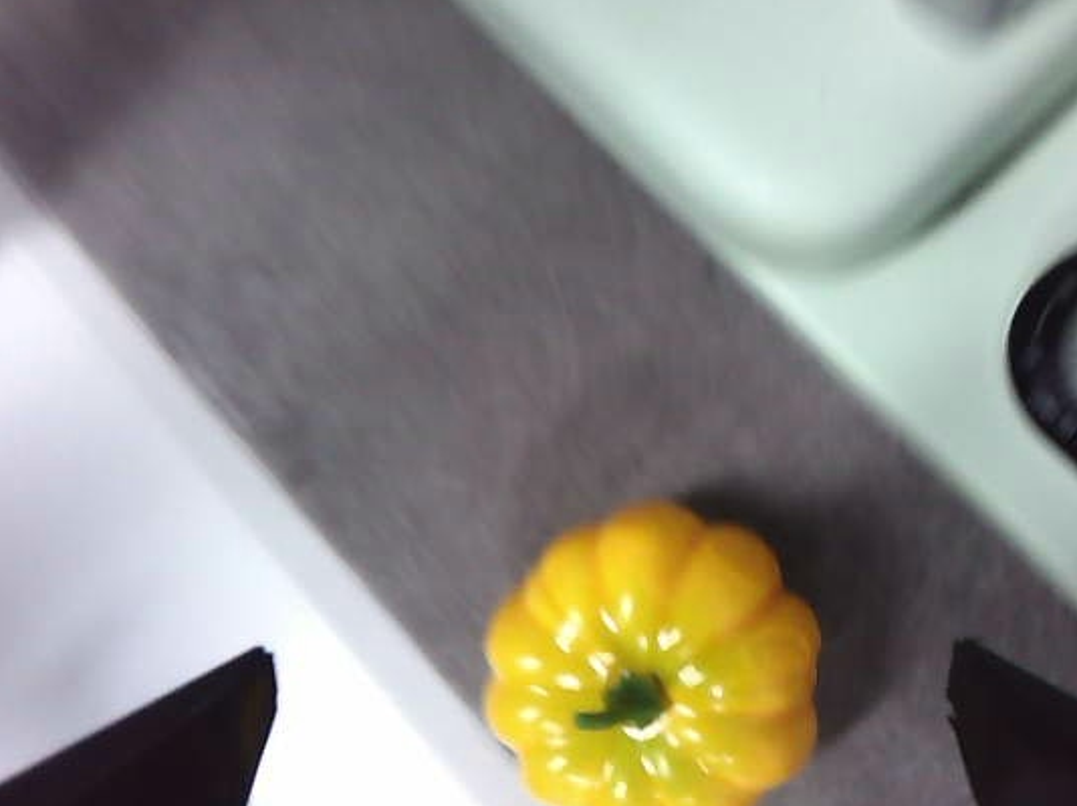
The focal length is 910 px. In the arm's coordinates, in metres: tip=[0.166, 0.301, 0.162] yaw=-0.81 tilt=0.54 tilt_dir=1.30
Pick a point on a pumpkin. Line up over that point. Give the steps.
Pumpkin: at (654, 672)
Spot straight below the gripper: (729, 616)
Error right in the image ≈ -0.017 m
Error up in the image ≈ -0.013 m
Image right, in the arm's axes = (cos(yaw), sin(yaw)) = (cos(-0.81), sin(-0.81)) = (0.689, -0.724)
Image up, in the arm's axes = (-sin(yaw), cos(yaw)) = (0.724, 0.689)
Move = error right · image right + error up · image up = -0.017 · (0.689, -0.724) + (-0.013) · (0.724, 0.689) = (-0.021, 0.003) m
Goal = tip + move = (0.166, 0.301) + (-0.021, 0.003) = (0.145, 0.304) m
Length of the move = √((-0.021)² + 0.003²) = 0.021 m
Lined up already (within 0.02 m)? 0.021 ≥ 0.02, so no
